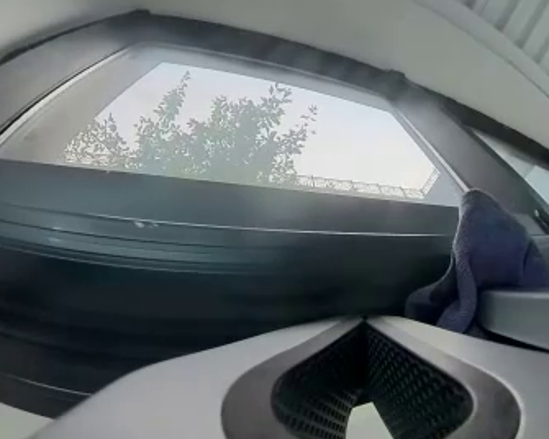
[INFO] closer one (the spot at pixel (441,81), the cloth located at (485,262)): the cloth located at (485,262)
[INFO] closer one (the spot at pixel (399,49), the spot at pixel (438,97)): the spot at pixel (399,49)
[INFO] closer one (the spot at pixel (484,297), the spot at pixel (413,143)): the spot at pixel (484,297)
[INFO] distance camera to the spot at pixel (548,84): 68.7 cm
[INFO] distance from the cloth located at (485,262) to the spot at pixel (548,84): 164.5 cm
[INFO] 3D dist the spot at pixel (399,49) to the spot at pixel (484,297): 96.6 cm
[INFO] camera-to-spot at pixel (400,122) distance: 71.4 cm
